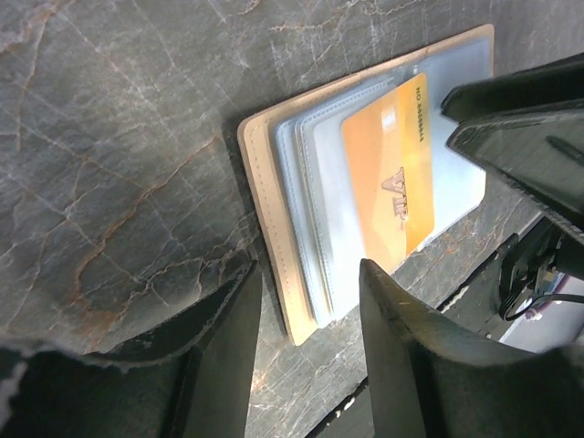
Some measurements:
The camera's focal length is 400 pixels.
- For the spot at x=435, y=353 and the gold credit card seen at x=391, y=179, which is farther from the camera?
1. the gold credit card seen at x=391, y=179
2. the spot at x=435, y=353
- 1. the gold credit card seen at x=391, y=179
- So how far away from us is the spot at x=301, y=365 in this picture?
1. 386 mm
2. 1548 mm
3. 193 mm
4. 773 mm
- 3. 193 mm
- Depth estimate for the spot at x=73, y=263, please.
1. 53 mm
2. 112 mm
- 2. 112 mm
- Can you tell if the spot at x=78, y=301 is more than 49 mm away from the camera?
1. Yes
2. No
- 1. Yes
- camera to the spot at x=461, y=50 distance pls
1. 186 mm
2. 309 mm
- 1. 186 mm
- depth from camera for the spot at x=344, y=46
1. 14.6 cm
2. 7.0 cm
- 1. 14.6 cm
